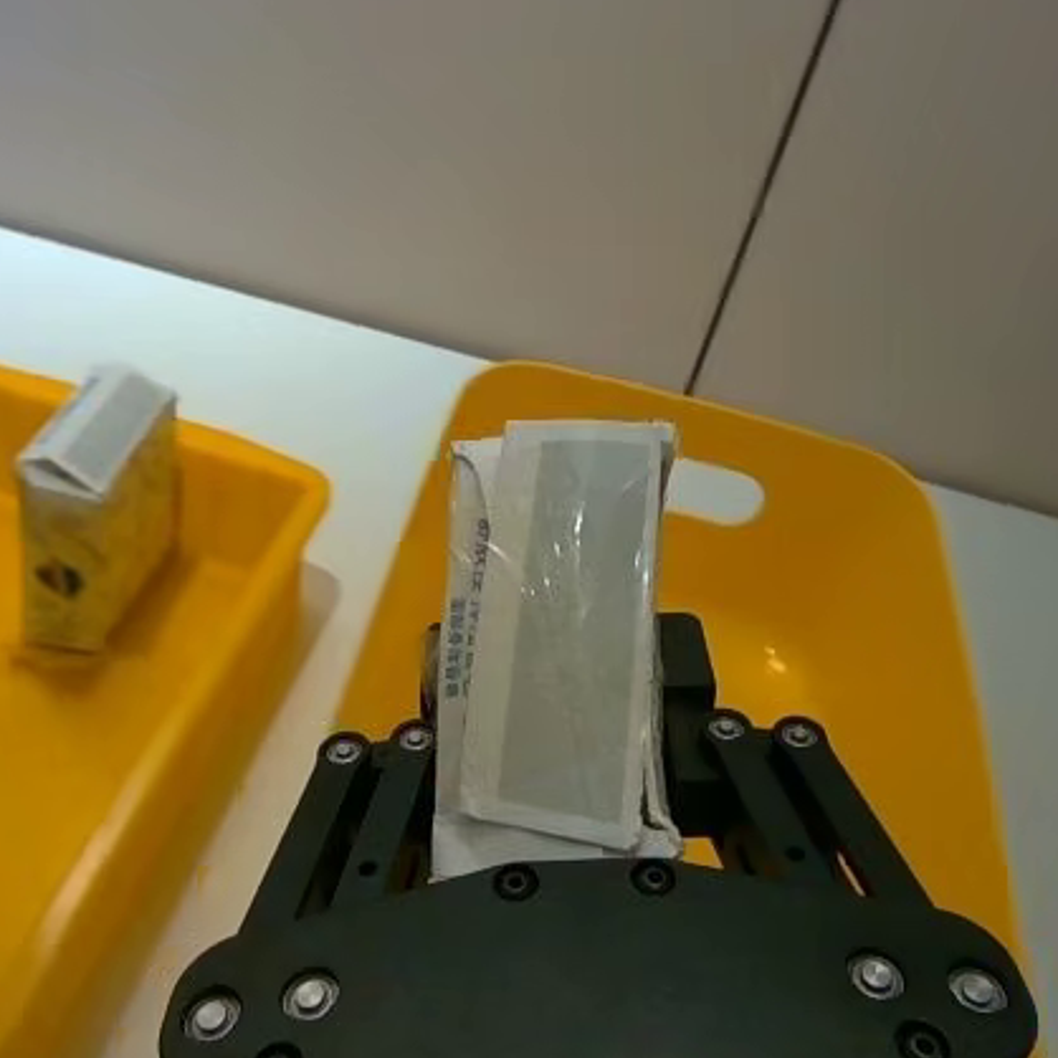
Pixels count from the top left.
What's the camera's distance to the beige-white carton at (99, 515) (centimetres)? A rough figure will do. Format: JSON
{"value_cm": 35}

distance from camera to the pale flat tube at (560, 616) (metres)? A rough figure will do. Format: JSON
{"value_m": 0.15}

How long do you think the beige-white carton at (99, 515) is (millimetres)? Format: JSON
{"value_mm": 115}

